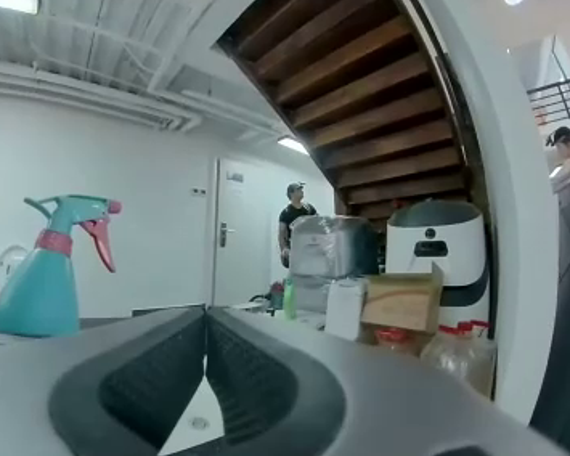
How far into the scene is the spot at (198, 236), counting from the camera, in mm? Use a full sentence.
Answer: Relative to the camera, the spot at (198, 236) sits at a depth of 2885 mm.
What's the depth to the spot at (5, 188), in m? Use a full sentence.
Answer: The distance between the lens and the spot at (5, 188) is 1.256 m.
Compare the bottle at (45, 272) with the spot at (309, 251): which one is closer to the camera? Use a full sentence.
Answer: Between the bottle at (45, 272) and the spot at (309, 251), the one more in the foreground is the bottle at (45, 272).
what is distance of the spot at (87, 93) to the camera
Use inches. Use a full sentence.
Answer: The camera sees the spot at (87, 93) at a depth of 61.5 in.
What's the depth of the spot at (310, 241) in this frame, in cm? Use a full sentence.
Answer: Looking through the camera, the spot at (310, 241) is about 182.2 cm away.
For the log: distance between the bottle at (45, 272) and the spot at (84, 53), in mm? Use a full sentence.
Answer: The Euclidean distance from the bottle at (45, 272) to the spot at (84, 53) measures 2691 mm.
